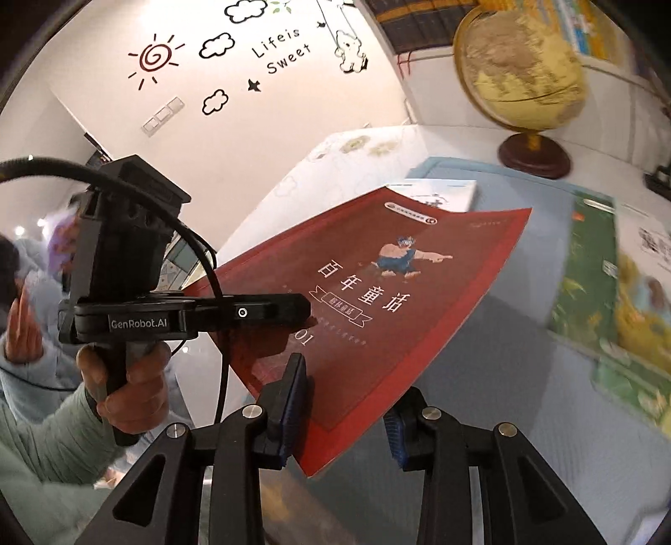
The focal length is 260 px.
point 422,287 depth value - 13cm.
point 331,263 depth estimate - 18cm.
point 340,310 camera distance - 14cm.
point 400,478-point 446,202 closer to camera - Point 400,478.
